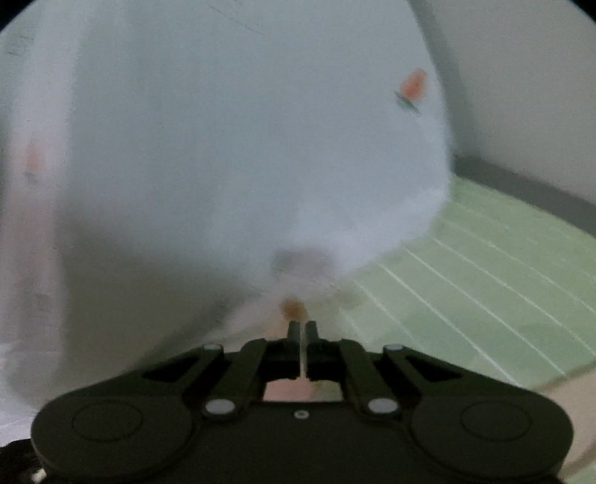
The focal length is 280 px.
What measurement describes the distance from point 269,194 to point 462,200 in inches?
10.65

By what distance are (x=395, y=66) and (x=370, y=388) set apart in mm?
360

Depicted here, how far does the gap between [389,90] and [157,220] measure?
32.0 cm

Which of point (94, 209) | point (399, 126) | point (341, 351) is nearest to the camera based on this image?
point (341, 351)

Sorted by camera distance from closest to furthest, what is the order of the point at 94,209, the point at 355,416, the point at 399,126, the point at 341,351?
1. the point at 355,416
2. the point at 341,351
3. the point at 94,209
4. the point at 399,126

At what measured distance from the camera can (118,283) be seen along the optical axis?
0.966 ft

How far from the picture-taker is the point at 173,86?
22.5 cm

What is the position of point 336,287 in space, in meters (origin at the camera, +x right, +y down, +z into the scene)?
(0.040, 0.037, 0.351)

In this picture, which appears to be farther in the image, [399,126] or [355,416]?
[399,126]

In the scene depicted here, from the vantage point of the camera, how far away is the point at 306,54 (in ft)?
0.828

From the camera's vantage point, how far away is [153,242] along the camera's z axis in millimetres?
295

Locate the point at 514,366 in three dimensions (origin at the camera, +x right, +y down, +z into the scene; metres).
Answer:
(0.176, 0.091, 0.170)

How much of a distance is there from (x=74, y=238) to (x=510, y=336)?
1.544 ft

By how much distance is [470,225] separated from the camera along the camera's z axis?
0.309 meters

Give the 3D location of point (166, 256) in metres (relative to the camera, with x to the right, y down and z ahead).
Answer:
(-0.168, -0.003, 0.309)

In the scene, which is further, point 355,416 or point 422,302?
point 422,302

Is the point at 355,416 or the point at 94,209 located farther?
the point at 94,209

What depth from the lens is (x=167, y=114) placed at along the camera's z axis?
237mm

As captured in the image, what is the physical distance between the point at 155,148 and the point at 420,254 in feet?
1.081

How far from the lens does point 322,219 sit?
354 mm

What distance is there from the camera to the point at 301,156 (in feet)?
1.014

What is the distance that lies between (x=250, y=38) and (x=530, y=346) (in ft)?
1.344

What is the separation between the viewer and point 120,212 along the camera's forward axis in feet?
0.858
